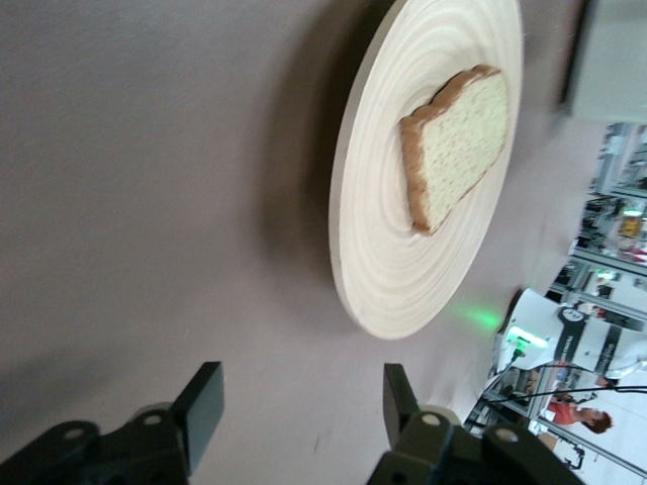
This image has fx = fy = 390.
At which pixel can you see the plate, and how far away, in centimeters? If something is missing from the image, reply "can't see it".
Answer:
(393, 262), 34.2 centimeters
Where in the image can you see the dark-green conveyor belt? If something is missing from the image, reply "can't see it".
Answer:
can't see it
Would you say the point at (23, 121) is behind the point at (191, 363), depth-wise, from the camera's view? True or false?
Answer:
false
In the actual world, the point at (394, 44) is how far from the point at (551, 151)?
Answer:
65.7 centimeters
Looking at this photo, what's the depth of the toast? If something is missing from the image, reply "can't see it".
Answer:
The toast sits about 34.0 centimeters away.
